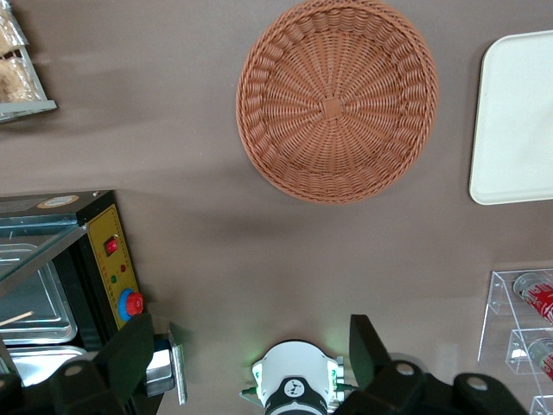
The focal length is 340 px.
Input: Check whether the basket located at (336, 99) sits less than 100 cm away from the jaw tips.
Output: Yes
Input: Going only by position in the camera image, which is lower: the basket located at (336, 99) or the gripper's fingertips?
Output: The gripper's fingertips
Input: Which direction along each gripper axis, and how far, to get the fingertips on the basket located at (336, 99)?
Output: Right 10.5 cm, up 16.5 cm, forward 39.2 cm
